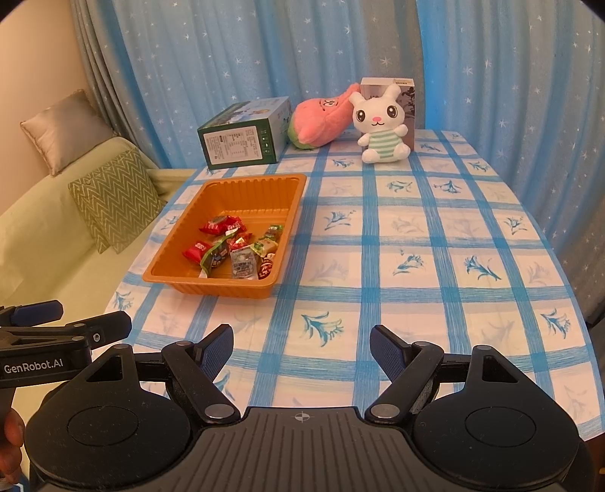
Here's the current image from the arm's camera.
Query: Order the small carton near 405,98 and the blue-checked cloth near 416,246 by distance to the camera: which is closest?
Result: Depth-wise, of the small carton near 405,98 and the blue-checked cloth near 416,246, the nearer is the blue-checked cloth.
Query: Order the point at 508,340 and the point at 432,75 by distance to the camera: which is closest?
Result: Depth-wise, of the point at 508,340 and the point at 432,75, the nearer is the point at 508,340.
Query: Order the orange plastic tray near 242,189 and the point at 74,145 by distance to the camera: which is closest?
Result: Depth-wise, of the orange plastic tray near 242,189 and the point at 74,145, the nearer is the orange plastic tray near 242,189.
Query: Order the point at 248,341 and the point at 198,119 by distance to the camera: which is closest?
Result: Depth-wise, of the point at 248,341 and the point at 198,119, the nearer is the point at 248,341.
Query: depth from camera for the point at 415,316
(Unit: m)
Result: In camera coordinates, the point at 415,316 has a depth of 0.35 metres.
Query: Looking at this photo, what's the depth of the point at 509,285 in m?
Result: The point at 509,285 lies at roughly 0.34 metres from the camera.
